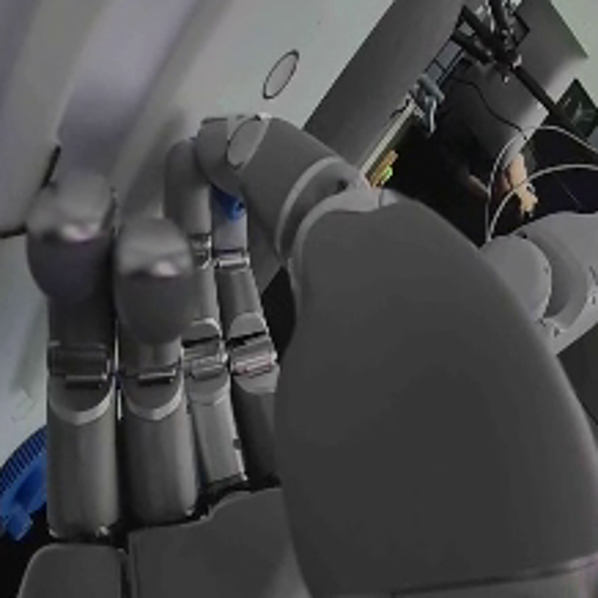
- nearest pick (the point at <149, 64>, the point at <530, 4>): point at <149, 64>
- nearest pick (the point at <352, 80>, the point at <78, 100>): point at <78, 100>
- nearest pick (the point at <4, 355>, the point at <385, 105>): point at <4, 355>
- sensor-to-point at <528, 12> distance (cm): 111
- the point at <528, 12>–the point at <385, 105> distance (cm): 121
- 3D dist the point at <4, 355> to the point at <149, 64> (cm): 10
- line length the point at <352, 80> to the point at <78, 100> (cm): 25
